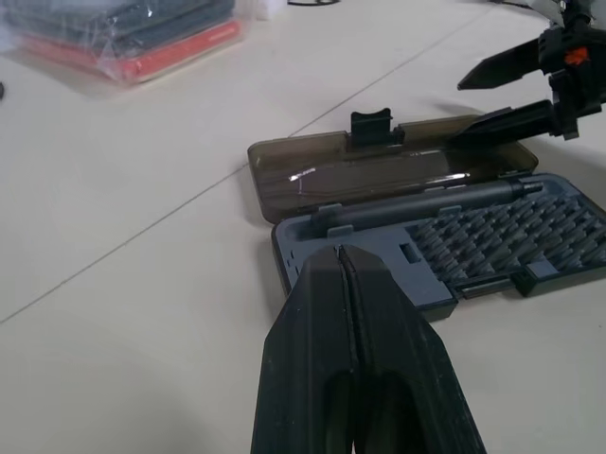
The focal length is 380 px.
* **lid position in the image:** (379, 166)
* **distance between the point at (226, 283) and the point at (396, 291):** 150 millimeters
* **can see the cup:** No
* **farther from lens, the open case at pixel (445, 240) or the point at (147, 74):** The point at (147, 74)
